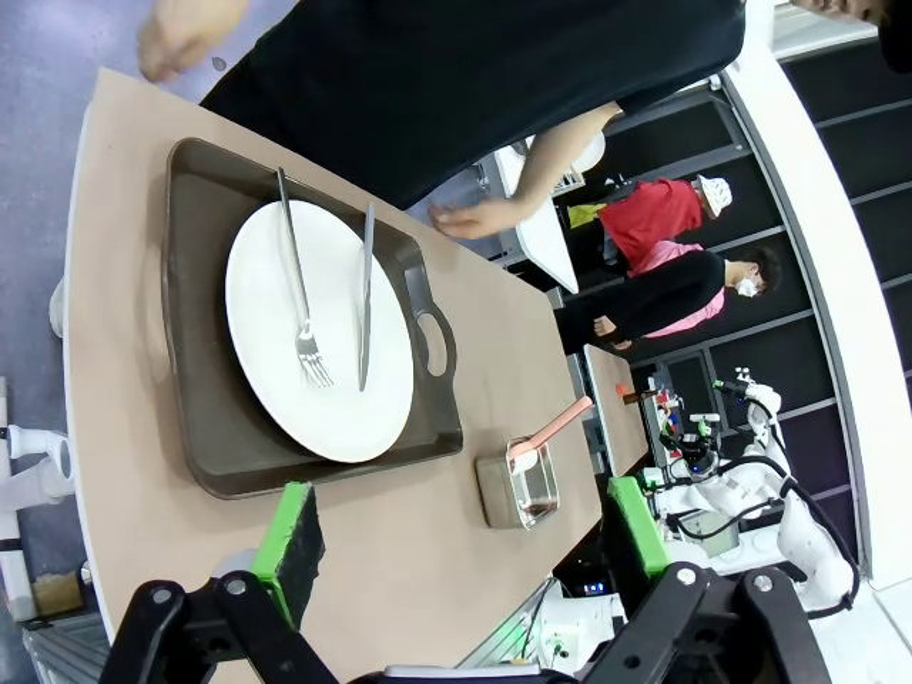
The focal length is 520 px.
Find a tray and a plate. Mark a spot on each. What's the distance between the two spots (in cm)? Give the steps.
Tray: at (238, 452), depth: about 36.5 cm
Plate: at (344, 423), depth: about 46.0 cm
Gap across the image: about 6.5 cm
Depth gap = 46.0 - 36.5 = 9.5 cm
Total distance = sqrt(gap across the image^2 + depth gap^2) = sqrt(6.5^2 + 9.5^2) = 11.5 cm
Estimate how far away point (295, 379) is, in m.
0.425
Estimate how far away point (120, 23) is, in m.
1.142
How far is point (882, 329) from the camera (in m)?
3.110
